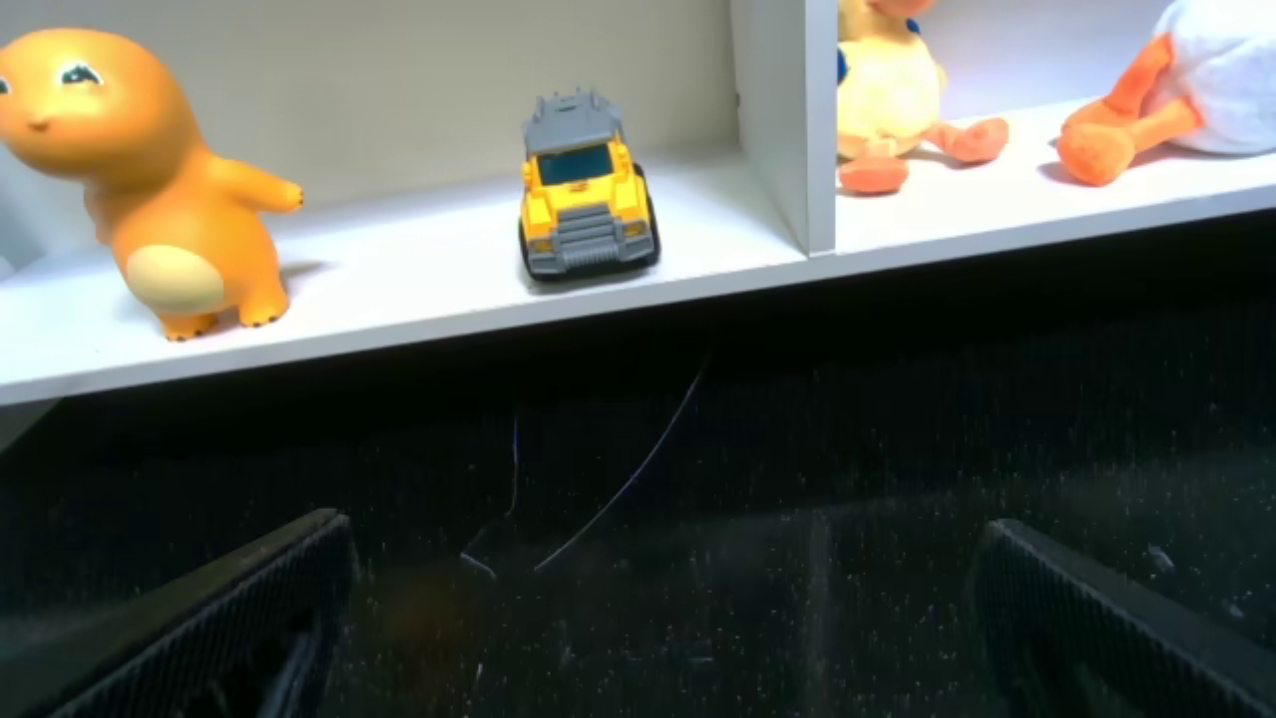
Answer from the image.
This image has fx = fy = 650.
The toy truck located at (587, 222), as compared with the yellow plush duck located at (892, 80), is found further to the left in the image.
Toward the toy truck located at (587, 222), the yellow plush duck located at (892, 80) must move in the image in this vertical direction: down.
